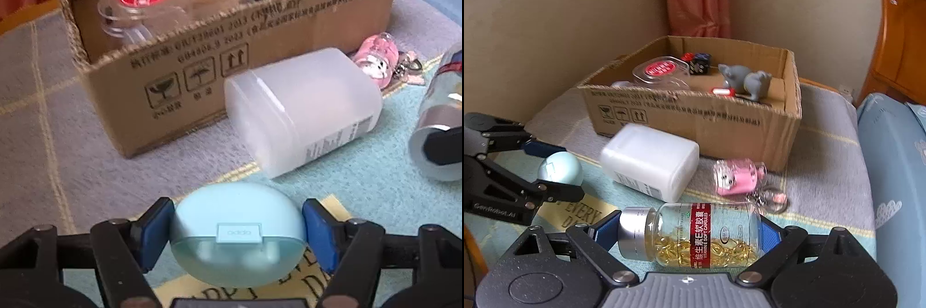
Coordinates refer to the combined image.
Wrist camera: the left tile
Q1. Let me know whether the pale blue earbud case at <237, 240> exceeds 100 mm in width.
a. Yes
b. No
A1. b. No

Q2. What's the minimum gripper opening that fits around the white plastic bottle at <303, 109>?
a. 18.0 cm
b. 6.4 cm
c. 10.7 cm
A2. b. 6.4 cm

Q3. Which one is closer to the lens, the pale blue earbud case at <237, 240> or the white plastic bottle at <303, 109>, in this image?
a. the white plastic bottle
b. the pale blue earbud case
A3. b. the pale blue earbud case

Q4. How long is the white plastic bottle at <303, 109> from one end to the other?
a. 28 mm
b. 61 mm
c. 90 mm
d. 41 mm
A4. c. 90 mm

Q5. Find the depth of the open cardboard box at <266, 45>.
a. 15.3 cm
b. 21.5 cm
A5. b. 21.5 cm

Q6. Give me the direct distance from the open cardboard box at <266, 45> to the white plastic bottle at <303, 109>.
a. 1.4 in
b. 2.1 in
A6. b. 2.1 in

